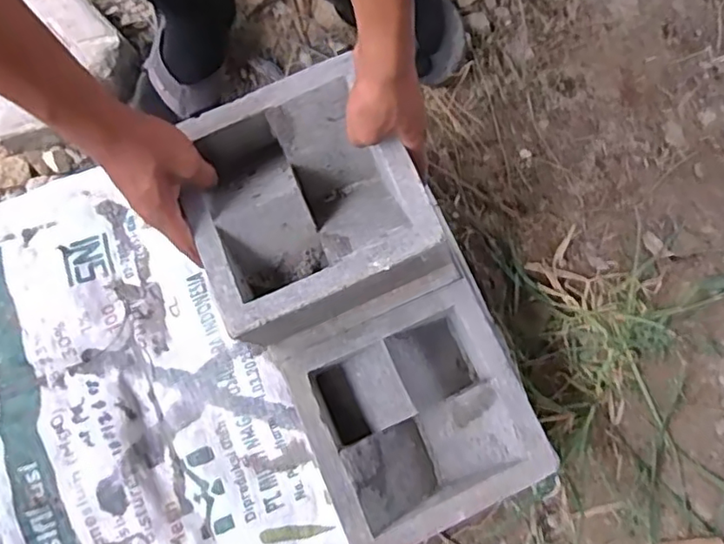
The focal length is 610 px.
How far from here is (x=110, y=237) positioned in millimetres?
765

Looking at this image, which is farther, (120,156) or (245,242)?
(245,242)

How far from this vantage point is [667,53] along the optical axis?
757mm

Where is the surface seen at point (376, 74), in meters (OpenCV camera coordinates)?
(0.012, -0.148, 0.445)

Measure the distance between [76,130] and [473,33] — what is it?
1.657 feet

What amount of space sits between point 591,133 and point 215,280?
47.8 centimetres

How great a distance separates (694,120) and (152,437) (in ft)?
2.50

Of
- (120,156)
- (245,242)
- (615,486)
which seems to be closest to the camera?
(120,156)

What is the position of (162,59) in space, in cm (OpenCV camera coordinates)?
(-23.6, -25.6, 74.1)

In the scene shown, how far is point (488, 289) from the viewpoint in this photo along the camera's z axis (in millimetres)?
681

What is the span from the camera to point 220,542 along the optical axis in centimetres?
66.9

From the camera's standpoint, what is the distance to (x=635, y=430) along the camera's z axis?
2.076 ft

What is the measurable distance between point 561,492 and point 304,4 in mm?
676

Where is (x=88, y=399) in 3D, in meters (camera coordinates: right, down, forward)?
(-0.296, 0.137, 0.709)

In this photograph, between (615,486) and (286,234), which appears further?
(615,486)

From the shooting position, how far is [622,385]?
0.64 m

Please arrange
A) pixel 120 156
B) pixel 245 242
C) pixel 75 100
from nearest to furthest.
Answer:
pixel 75 100 < pixel 120 156 < pixel 245 242

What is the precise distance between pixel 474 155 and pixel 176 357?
0.42m

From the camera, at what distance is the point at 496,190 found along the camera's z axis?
711mm

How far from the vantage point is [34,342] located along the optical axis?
0.74 m

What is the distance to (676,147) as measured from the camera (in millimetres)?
726

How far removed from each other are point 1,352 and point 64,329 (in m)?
0.09

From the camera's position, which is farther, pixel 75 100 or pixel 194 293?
pixel 194 293
